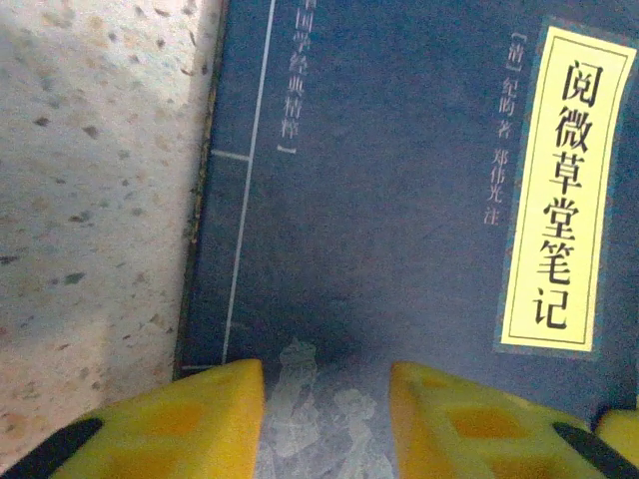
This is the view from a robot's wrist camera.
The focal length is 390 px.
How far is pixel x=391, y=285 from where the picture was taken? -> About 4.0 inches
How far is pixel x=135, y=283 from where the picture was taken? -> About 3.5 inches
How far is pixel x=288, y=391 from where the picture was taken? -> About 3.9 inches
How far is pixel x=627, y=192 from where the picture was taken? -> About 4.7 inches
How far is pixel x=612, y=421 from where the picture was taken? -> About 4.5 inches
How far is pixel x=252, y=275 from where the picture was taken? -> About 3.7 inches
